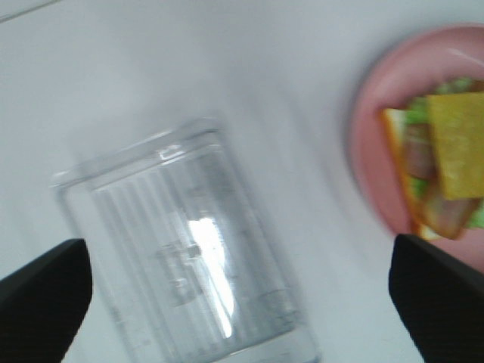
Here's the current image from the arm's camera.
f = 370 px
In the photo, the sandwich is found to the right of the gripper.
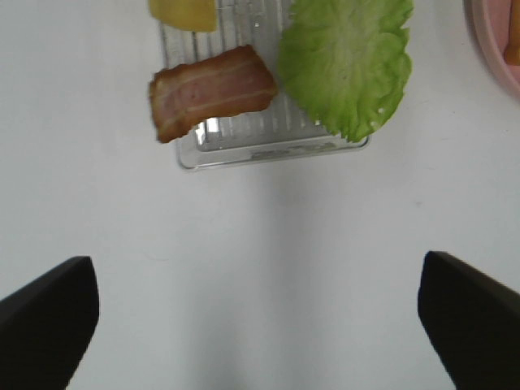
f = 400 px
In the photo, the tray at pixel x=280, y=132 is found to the right of the gripper.
